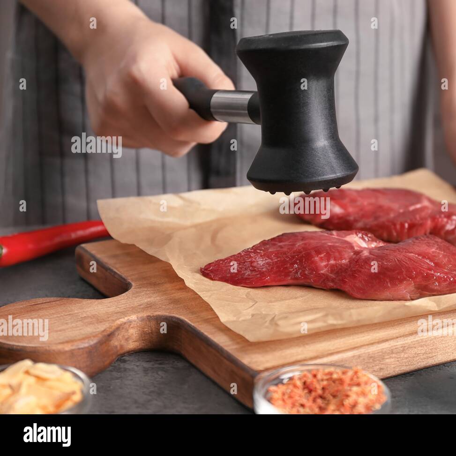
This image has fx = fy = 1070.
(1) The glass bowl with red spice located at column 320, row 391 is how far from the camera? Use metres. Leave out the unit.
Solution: 0.587
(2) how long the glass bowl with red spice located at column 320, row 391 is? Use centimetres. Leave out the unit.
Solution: 7.3
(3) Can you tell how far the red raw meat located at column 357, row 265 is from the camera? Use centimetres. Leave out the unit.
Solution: 71.6
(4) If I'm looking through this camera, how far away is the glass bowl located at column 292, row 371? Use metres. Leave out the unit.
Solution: 0.600
